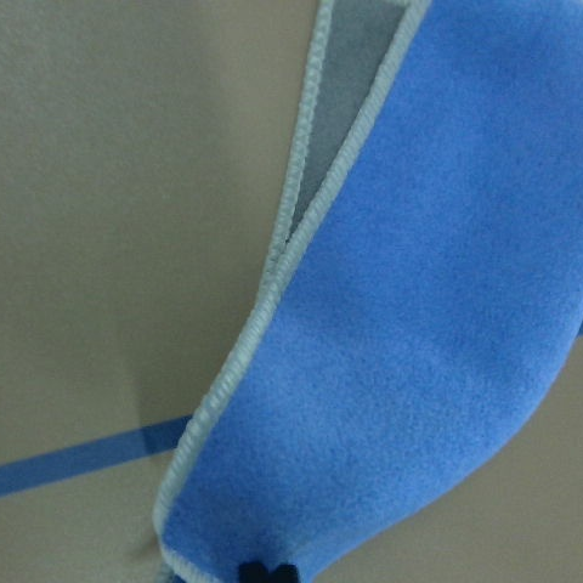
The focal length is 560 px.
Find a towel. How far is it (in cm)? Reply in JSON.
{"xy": [401, 351], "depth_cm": 18.6}
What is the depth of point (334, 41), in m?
0.20
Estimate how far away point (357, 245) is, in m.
0.19
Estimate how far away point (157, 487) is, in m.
0.19
